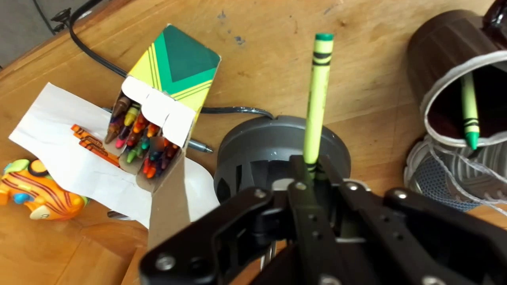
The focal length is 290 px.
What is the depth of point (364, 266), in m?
0.085
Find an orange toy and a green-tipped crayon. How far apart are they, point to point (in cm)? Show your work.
Orange toy: pixel (44, 194), depth ≈ 43.5 cm
Green-tipped crayon: pixel (469, 103), depth ≈ 19.7 cm
Offset in the image plane ≈ 47.2 cm
Depth offset = 43.5 - 19.7 = 23.8 cm
Straight-line distance = √(offset in the image plane² + depth offset²) = √(47.2² + 23.8²) = 52.9 cm
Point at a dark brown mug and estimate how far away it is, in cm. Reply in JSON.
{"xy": [447, 51], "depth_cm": 19.0}
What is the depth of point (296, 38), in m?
0.261
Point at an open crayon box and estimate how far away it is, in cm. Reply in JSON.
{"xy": [190, 67], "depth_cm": 24.3}
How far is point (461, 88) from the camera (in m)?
0.203
